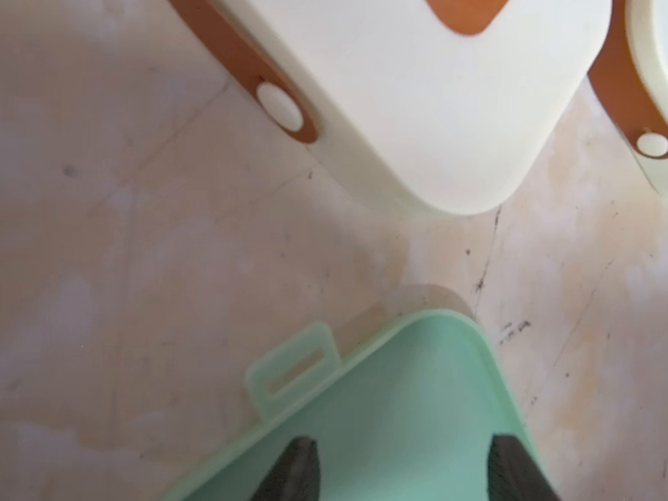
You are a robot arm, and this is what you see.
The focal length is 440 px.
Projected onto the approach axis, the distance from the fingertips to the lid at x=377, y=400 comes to 0.7 inches.
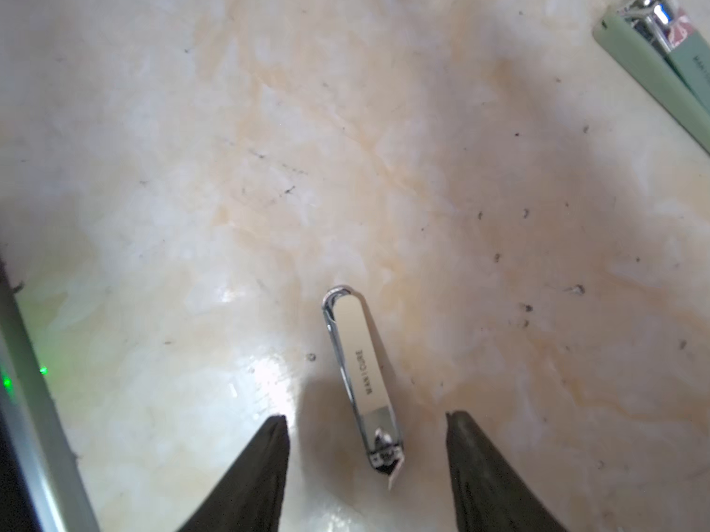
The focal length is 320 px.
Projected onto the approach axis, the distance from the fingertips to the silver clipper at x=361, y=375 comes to 0.8 inches.
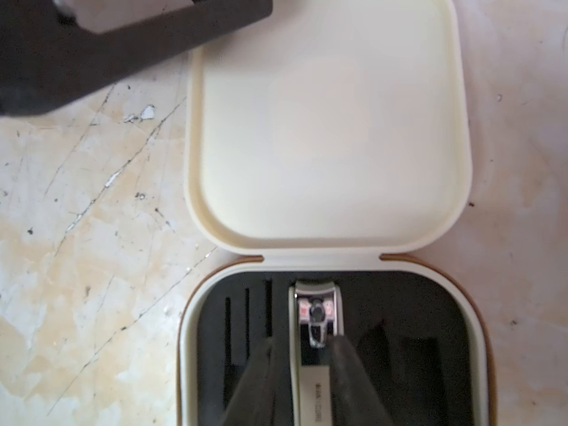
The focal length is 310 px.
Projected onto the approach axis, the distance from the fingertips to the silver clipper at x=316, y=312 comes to 0.9 inches.
